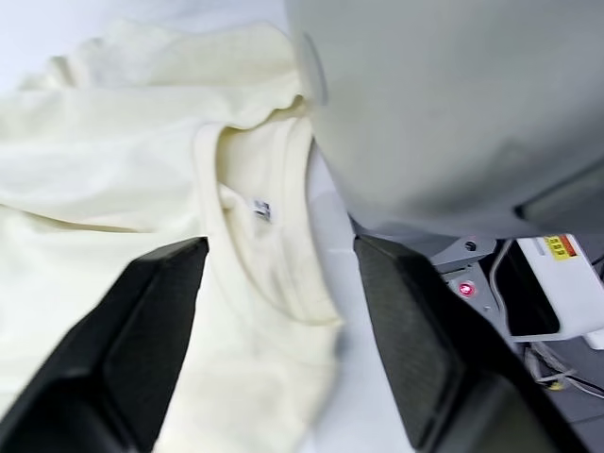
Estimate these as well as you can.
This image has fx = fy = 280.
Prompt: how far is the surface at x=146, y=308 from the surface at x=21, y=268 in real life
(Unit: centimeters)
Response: Approximately 20.5 centimeters.

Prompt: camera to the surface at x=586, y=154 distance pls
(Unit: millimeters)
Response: Depth: 69 millimeters.

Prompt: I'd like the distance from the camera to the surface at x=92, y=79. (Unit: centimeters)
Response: Roughly 25.5 centimeters from the viewpoint.

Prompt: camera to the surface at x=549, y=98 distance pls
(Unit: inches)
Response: About 2.7 inches.

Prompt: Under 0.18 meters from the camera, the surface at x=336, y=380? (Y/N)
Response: Y

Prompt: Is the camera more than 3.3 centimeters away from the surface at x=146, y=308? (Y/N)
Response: Y

